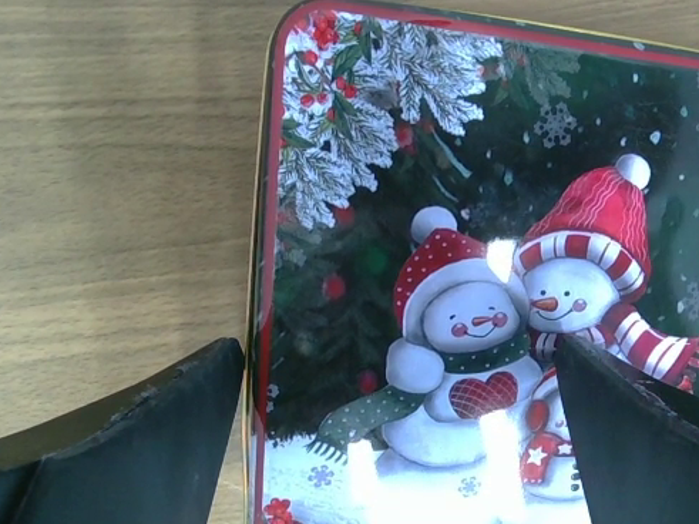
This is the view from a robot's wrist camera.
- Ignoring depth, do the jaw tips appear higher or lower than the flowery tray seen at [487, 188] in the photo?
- In the photo, the jaw tips appear lower than the flowery tray seen at [487, 188].
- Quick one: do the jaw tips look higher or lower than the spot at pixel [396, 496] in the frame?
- In the frame, the jaw tips appear higher than the spot at pixel [396, 496].
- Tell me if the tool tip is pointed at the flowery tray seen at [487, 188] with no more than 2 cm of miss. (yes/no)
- No
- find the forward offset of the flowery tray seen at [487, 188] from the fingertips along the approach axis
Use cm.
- The forward distance from the fingertips along the gripper's pointing direction to the flowery tray seen at [487, 188] is 2.2 cm.
